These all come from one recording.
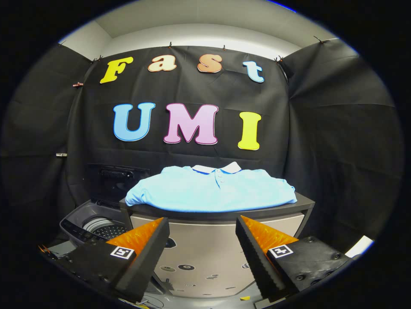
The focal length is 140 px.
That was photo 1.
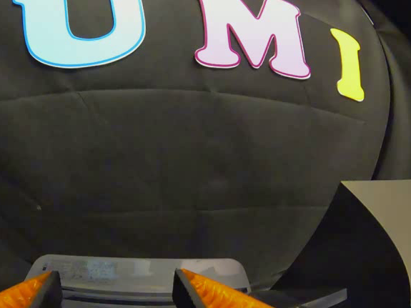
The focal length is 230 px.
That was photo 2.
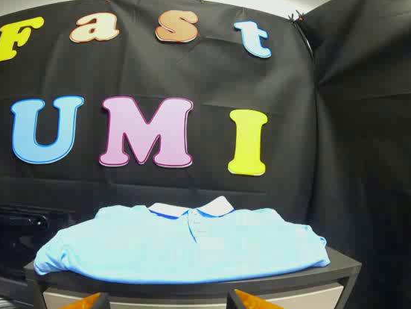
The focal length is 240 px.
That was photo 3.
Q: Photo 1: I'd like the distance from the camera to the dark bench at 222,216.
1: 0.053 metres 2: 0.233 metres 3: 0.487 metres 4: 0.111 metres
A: 2
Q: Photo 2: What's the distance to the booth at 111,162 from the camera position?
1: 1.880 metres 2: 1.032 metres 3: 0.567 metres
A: 3
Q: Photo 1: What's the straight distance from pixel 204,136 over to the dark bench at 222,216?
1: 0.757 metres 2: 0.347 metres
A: 1
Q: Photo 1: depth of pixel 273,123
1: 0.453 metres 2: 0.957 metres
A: 2
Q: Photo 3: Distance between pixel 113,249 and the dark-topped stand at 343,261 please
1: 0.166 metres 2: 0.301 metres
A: 2
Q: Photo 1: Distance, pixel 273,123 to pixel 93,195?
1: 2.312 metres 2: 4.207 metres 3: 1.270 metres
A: 3
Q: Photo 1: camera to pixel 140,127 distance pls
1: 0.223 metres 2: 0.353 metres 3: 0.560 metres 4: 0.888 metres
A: 4
